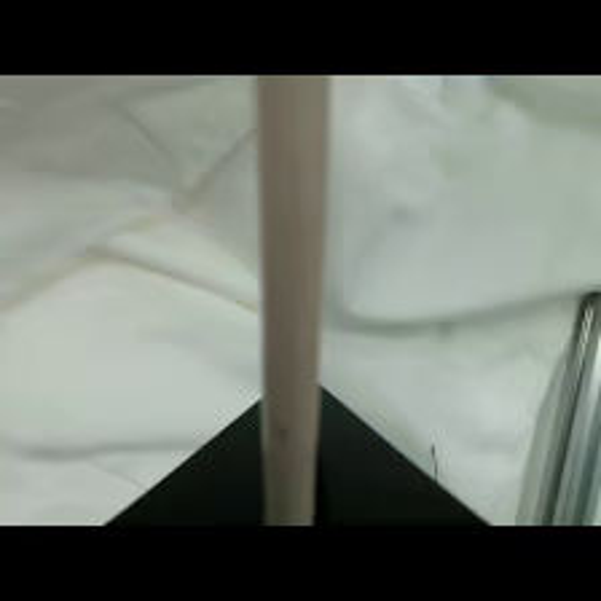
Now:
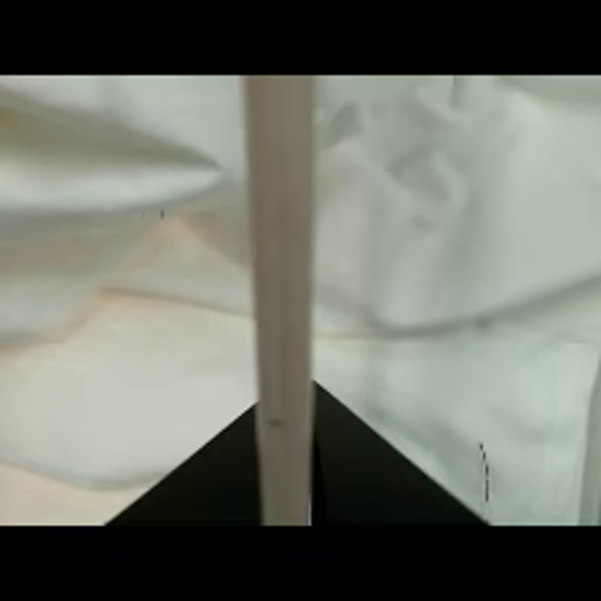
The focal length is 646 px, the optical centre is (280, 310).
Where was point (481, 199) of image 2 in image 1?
[461, 203]
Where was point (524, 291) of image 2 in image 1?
[491, 299]
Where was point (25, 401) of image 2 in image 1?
out of view
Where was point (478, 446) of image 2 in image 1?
[430, 450]
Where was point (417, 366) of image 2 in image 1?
[380, 363]
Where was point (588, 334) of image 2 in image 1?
[545, 348]
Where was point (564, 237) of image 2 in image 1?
[535, 251]
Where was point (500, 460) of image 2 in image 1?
[449, 463]
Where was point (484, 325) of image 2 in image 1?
[449, 329]
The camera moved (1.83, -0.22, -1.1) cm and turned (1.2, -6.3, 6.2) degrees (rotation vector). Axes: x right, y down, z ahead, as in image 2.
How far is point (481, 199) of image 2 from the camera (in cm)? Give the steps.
Same point in image 1: (461, 203)
Lens distortion: small
Corrected for the turn = (461, 203) rotated by (-1.2, 6.3, -6.2) degrees = (527, 190)
Disparity in x = 527 - 481 = 46 px
Pixels from centre = 527 - 280 = 247 px
Depth = (focal length * move right - pixels from centre * move ahead) / disparity = (646 * 1.83 - 247 * (-1.1)) / 46 = (1182.18 - (-271.7)) / 46 = 1453.88 / 46 = 31.6 cm
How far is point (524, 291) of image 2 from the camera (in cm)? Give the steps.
Same point in image 1: (491, 299)
Lens distortion: small
Corrected for the turn = (491, 299) rotated by (-1.2, 6.3, -6.2) degrees = (571, 285)
Disparity in x = 571 - 524 = 47 px
Pixels from centre = 571 - 280 = 291 px
Depth = (focal length * move right - pixels from centre * move ahead) / disparity = (646 * 1.83 - 291 * (-1.1)) / 47 = (1182.18 - (-320.1)) / 47 = 1502.28 / 47 = 32.0 cm
